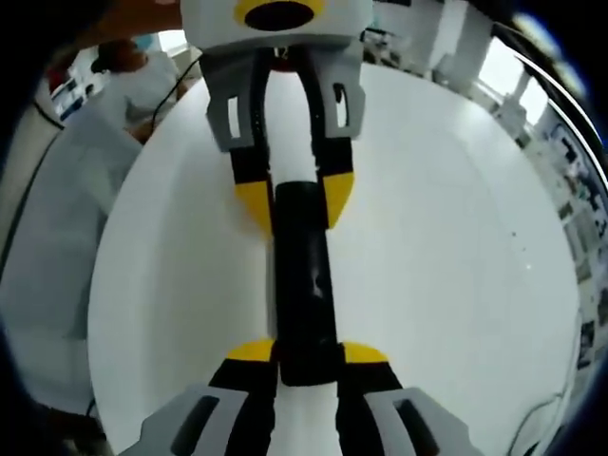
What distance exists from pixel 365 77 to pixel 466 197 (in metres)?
0.420

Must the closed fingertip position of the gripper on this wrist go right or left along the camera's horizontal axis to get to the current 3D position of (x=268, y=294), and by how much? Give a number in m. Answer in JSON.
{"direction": "left", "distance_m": 0.040}

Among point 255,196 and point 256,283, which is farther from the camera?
point 256,283

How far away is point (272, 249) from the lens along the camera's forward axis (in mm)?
171

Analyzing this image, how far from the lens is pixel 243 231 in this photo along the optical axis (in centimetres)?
17.7

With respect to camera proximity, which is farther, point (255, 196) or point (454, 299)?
point (454, 299)

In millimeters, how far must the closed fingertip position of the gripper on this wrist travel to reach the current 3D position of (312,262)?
43

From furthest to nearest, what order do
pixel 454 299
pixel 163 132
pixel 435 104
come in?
pixel 435 104 → pixel 163 132 → pixel 454 299

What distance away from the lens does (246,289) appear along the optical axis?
0.510 ft

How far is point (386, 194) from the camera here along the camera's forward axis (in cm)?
20.2

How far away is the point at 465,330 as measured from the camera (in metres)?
0.140

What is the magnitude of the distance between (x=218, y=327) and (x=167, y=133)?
1.088 feet

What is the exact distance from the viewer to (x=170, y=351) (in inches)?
4.99

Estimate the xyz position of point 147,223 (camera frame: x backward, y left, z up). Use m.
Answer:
(-0.177, 0.179, 0.022)

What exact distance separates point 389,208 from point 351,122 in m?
0.113

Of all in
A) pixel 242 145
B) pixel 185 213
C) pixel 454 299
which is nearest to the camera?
pixel 242 145

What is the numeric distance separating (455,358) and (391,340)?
8.1 cm

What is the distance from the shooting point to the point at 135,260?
0.158m

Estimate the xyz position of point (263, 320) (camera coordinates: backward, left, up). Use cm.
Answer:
(-14.6, 3.2, -6.0)

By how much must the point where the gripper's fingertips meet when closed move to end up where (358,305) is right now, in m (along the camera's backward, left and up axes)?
(-0.025, -0.032, 0.005)

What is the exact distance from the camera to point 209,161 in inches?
8.53

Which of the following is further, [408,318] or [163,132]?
[163,132]

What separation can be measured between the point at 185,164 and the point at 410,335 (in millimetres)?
314

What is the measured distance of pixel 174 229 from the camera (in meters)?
0.176

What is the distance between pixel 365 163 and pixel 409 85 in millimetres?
478

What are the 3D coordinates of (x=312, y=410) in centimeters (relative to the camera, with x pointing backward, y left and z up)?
(-11.5, -0.5, -13.0)

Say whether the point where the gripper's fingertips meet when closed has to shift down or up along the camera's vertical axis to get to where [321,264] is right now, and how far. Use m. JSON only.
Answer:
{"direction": "up", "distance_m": 0.040}
